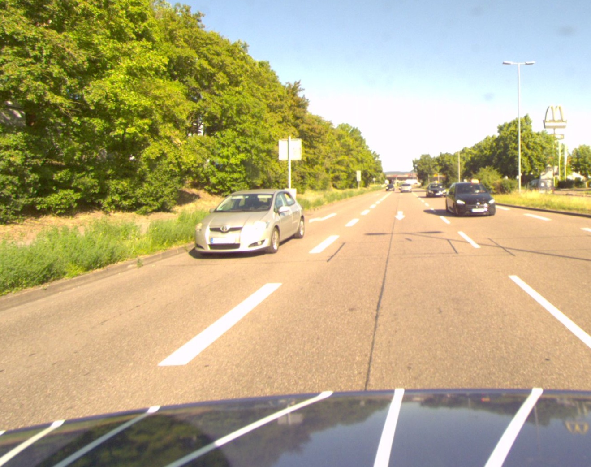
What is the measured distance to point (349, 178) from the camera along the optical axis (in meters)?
77.2

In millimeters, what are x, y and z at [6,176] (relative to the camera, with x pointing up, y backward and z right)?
(1601, -12831, -7168)

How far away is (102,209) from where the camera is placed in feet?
54.1

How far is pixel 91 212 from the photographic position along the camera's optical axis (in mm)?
16888

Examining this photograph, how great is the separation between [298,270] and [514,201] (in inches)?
733

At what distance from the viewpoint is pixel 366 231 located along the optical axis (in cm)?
1398

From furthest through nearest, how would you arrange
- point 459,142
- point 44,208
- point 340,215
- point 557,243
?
point 459,142, point 340,215, point 44,208, point 557,243

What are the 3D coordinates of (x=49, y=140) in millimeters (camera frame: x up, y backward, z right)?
(2717, -13490, -6635)

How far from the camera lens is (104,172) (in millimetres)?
16080

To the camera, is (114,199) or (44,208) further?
(114,199)

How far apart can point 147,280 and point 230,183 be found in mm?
18259

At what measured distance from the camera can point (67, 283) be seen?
8.04 meters

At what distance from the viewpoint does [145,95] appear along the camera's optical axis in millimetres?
17330

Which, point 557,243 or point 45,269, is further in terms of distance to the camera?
point 557,243

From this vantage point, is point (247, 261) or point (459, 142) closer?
point (247, 261)

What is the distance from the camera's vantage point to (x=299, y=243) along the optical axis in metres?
12.4

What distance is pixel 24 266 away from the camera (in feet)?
23.6

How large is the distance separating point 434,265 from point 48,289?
21.2 ft

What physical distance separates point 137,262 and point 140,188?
333 inches

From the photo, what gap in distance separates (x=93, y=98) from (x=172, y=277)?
610 centimetres

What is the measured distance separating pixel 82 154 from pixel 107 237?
17.5 ft

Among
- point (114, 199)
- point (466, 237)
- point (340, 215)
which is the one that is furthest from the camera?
point (340, 215)

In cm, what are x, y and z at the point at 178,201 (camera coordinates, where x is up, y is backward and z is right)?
(156, -2040, -490)
